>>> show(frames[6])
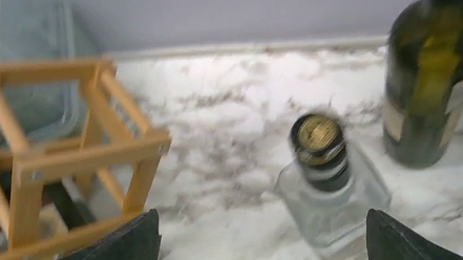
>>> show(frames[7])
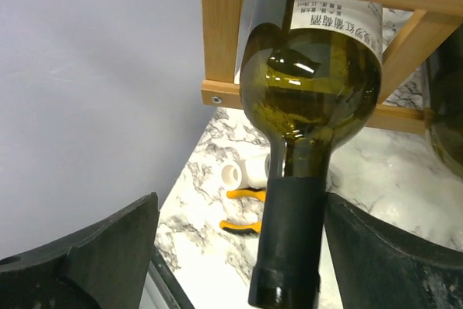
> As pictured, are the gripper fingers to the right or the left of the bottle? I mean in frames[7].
Left.
